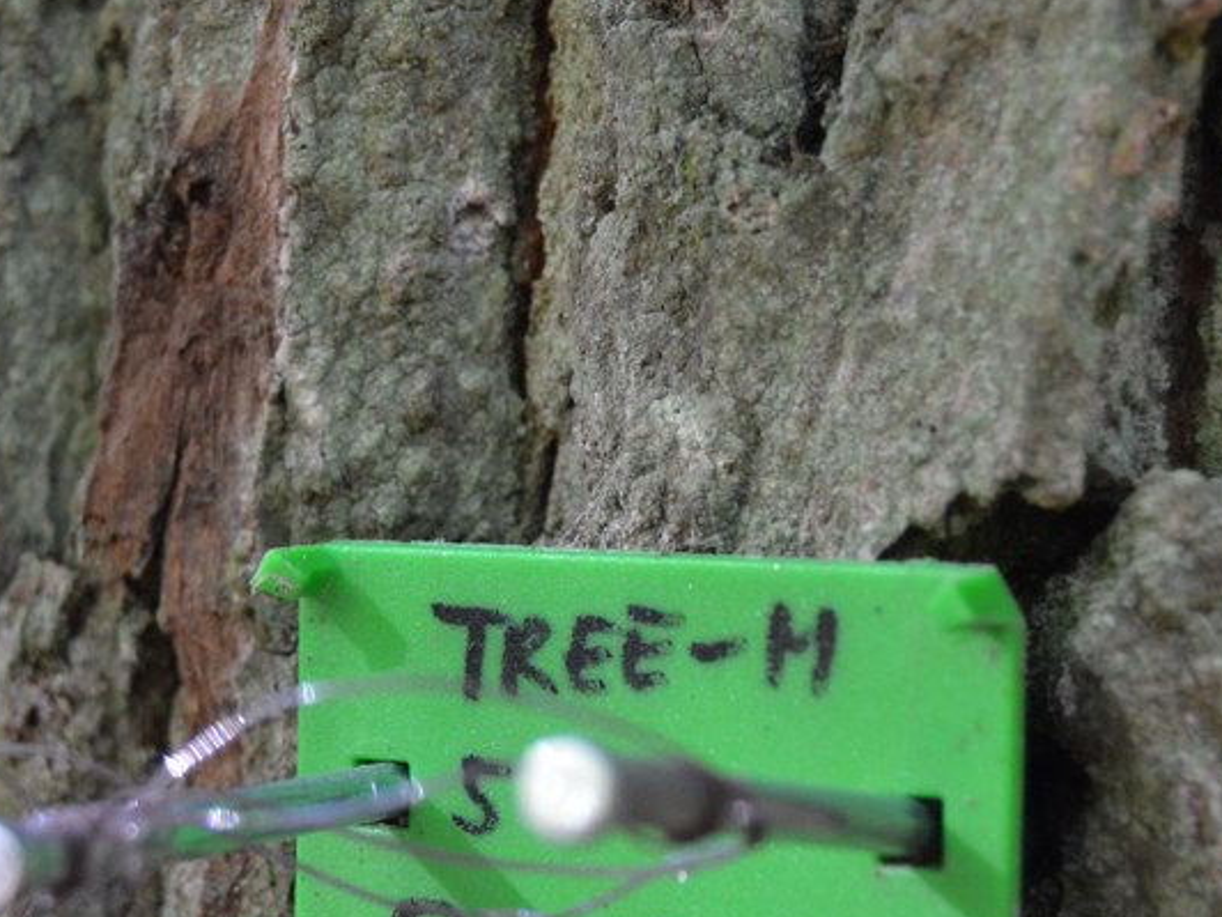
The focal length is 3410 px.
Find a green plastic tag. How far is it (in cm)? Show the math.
Location: (736, 715)
Opposite edges: (302, 761), (1016, 856)
Size in pixels = √((1016 - 302)² + (856 - 761)²) = 720 px
Actual size ≈ 6.3 cm
Distance = focal length × actual size / size in pixels = 3410 × 6.3 / 720 = 29.8 cm
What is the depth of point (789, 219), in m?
0.31
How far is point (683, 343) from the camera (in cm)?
31.6
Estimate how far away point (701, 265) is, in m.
0.32
